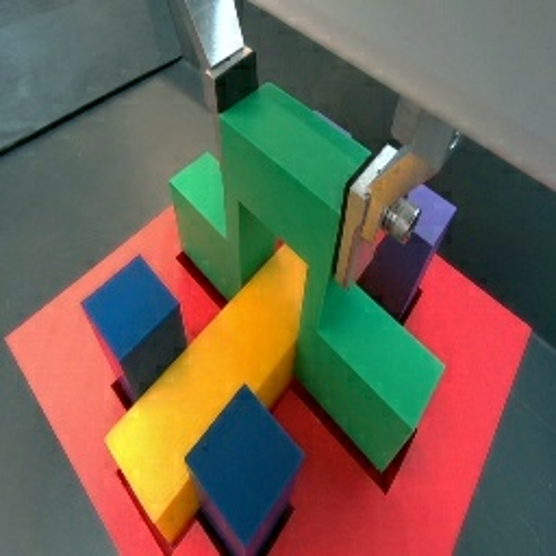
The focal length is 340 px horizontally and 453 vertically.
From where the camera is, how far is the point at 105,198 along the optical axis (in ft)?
1.068

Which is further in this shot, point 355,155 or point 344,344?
point 344,344

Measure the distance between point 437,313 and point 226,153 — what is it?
0.518ft

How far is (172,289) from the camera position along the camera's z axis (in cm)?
21.5

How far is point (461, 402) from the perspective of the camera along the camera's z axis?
0.620ft

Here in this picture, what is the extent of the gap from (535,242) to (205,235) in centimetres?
25.3

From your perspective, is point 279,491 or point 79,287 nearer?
point 279,491

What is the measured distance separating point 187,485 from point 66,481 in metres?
0.121

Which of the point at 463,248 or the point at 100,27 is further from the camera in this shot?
the point at 100,27

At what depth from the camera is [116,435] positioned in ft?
0.466

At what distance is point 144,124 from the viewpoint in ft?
1.255

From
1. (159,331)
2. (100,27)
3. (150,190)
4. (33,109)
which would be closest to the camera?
(159,331)

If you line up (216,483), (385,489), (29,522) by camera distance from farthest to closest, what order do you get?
(29,522) > (385,489) > (216,483)

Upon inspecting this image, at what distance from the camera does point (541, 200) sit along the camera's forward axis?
0.252 meters

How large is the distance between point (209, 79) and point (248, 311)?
0.280 feet

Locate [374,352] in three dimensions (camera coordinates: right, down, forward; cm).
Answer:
(4.4, 2.5, 14.6)

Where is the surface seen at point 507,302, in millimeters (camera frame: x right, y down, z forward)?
(201, 16, 287)

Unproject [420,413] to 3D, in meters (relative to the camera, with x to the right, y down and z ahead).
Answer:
(0.059, 0.041, 0.133)

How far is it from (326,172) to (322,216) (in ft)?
0.040

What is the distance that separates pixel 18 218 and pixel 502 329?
39.6 cm

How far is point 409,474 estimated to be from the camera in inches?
6.66

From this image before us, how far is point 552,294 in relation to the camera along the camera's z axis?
264 millimetres

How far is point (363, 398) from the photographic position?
0.146 m
